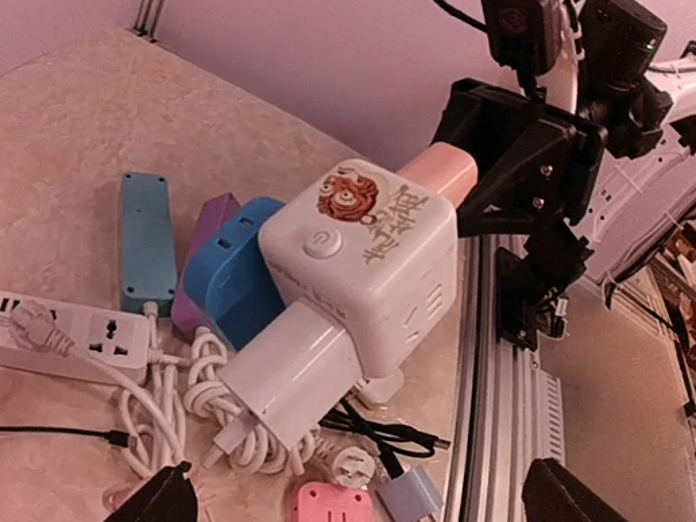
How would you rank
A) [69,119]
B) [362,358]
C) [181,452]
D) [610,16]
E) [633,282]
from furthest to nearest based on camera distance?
[633,282] → [69,119] → [181,452] → [610,16] → [362,358]

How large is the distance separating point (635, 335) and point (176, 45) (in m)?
1.06

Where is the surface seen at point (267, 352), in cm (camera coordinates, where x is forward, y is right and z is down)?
(14.7, -2.5, 2.9)

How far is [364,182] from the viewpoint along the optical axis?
0.17 m

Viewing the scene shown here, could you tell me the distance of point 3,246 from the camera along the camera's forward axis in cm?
36.0

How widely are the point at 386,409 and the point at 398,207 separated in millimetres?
333

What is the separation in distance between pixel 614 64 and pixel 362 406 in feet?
1.19

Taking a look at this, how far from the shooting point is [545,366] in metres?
0.61

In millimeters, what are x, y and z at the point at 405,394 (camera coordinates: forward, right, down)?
(476, 59, 137)

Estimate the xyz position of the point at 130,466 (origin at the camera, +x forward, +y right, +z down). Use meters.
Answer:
(0.302, -0.159, 0.150)

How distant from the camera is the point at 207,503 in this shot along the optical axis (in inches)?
12.35

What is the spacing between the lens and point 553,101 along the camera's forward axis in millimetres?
241

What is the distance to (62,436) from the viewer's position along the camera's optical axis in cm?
29.2

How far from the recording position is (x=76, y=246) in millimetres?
402

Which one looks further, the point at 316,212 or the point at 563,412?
the point at 563,412

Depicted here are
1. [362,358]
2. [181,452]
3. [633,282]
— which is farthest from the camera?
[633,282]

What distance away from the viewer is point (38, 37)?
52.2 centimetres

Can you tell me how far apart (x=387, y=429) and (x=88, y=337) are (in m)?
0.26

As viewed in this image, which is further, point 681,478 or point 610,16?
point 681,478

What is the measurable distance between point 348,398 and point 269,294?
284 millimetres

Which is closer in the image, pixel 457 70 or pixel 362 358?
pixel 362 358

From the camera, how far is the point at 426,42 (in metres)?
0.69

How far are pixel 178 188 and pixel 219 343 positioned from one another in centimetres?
22.9
